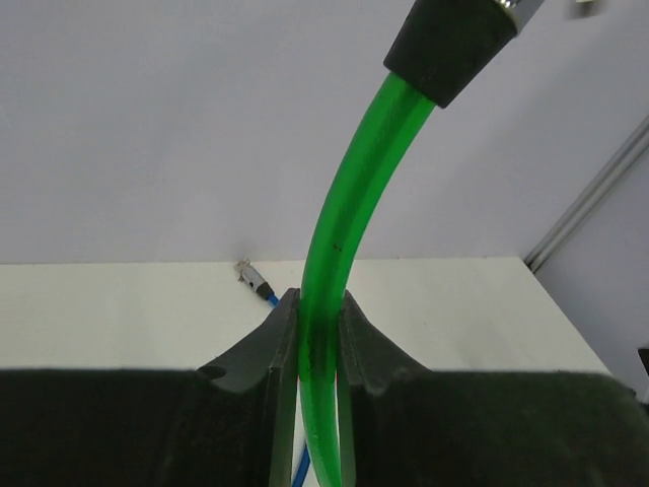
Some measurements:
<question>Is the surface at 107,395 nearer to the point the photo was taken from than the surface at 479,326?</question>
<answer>yes</answer>
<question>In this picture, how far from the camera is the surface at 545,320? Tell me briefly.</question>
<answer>Estimated at 0.78 metres.</answer>
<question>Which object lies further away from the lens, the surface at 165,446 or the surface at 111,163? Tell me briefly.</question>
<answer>Probably the surface at 111,163.</answer>
